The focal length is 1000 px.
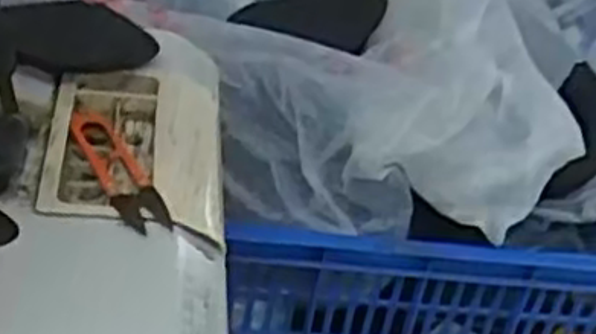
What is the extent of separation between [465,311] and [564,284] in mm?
77

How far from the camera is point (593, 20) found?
926 millimetres

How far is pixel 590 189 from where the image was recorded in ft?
2.675

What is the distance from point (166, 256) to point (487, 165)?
318mm

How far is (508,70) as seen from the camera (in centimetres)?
75.6

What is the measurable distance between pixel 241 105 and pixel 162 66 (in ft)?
0.455

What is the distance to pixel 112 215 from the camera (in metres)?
0.519

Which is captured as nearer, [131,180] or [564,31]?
[131,180]

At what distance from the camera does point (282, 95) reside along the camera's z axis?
74.9 centimetres

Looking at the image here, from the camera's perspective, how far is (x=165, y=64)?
2.063ft

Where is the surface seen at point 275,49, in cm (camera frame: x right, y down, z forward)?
(-1.7, -8.9, 75.9)

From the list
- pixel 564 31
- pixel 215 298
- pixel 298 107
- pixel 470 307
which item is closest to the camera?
pixel 215 298

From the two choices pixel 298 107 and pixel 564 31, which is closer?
pixel 298 107

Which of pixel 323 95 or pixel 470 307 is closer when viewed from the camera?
pixel 323 95

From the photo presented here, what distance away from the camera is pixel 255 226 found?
740mm

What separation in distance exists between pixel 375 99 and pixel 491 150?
9.5 centimetres

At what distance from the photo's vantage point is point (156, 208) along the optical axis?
1.732 feet

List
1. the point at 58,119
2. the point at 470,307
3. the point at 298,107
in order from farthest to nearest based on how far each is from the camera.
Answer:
the point at 470,307, the point at 298,107, the point at 58,119

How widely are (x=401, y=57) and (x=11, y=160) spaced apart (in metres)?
0.336

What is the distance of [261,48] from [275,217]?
5.07 inches

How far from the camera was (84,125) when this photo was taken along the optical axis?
57.9 centimetres

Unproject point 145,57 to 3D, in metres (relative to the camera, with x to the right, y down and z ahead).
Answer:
(-0.096, -0.069, 0.625)

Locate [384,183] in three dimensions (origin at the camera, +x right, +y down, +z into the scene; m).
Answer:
(0.064, 0.012, 0.753)
